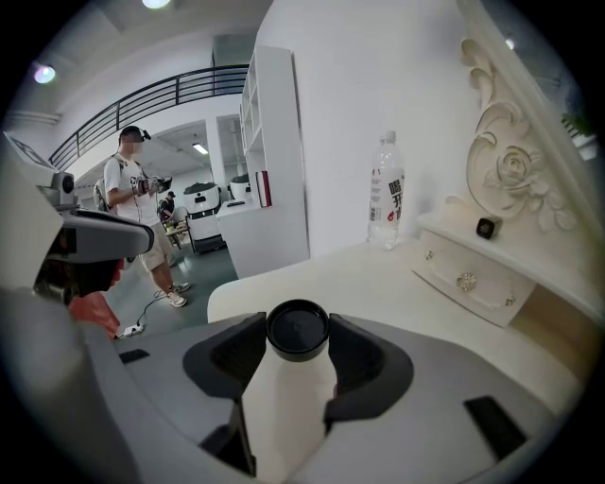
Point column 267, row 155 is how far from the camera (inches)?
~30.1 in
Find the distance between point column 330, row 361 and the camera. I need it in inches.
~4.2 in
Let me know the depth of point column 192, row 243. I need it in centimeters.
~192.0 cm
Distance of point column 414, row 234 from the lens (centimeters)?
~32.9 cm
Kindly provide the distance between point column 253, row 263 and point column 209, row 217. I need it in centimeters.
~140.2 cm
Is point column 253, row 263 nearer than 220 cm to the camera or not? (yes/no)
yes
